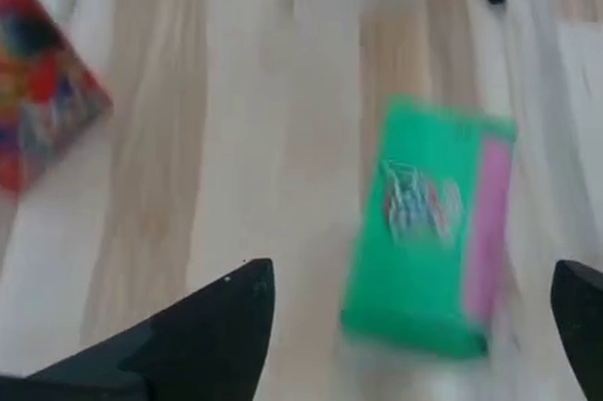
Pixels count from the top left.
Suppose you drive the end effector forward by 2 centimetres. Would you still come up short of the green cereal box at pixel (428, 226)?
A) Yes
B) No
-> A) Yes
